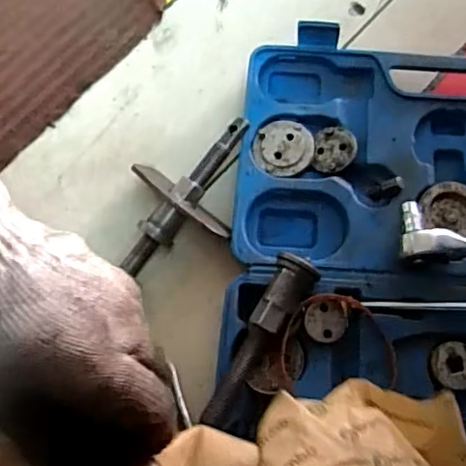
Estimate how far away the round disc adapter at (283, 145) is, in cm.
49.2
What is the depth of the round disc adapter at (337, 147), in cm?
49.3
